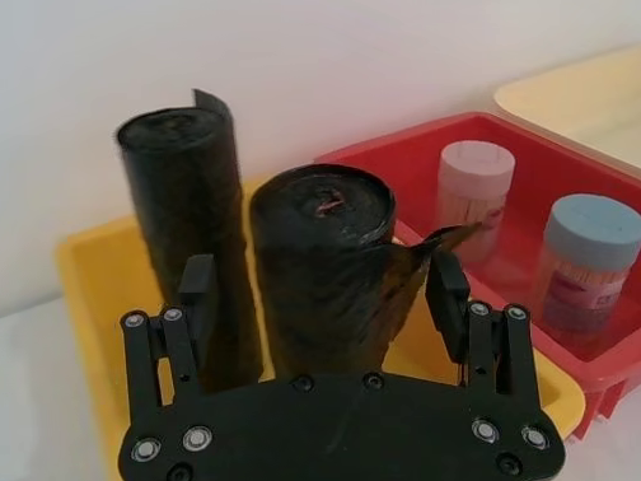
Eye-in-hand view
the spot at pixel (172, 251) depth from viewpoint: 9 in.
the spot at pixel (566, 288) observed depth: 12 in.
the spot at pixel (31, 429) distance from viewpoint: 11 in.
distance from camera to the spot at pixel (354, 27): 16 in.
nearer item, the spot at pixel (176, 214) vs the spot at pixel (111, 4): The spot at pixel (176, 214).
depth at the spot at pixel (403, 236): 12 in.
